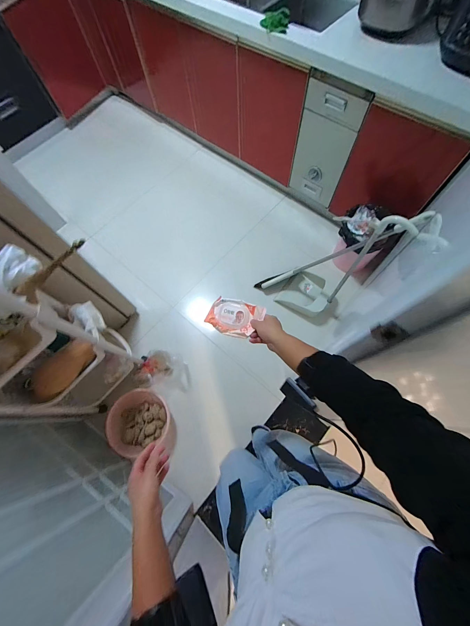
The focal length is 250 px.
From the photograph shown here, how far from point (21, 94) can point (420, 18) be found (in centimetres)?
221.0

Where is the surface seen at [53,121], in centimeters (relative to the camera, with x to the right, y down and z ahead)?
(-133.9, -140.8, 189.8)

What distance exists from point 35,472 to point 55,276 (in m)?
0.658

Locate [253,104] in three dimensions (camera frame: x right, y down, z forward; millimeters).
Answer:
(97, -1070, 1335)

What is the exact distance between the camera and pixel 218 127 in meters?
1.614

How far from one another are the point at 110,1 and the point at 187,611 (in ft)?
8.583

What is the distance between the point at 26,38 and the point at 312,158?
1850mm

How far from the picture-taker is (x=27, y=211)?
0.767 m

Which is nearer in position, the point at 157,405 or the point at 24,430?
the point at 24,430

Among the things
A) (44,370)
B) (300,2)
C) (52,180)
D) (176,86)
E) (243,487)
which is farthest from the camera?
(52,180)

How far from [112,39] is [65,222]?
123.5cm

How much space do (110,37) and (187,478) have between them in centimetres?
267.2

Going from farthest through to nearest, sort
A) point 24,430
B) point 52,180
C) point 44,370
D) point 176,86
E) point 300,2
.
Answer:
point 52,180, point 176,86, point 300,2, point 44,370, point 24,430

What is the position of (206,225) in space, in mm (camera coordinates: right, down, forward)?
(-204, -612, 1802)

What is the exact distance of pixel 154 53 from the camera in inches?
62.28

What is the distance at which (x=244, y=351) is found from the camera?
127.4 centimetres

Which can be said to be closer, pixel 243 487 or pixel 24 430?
pixel 243 487

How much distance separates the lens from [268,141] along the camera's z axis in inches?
56.53

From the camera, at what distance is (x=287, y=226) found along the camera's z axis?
1.553 m

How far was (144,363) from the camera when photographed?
1308 millimetres

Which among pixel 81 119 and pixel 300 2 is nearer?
pixel 300 2

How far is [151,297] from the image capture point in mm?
1490

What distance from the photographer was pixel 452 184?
36.84 inches
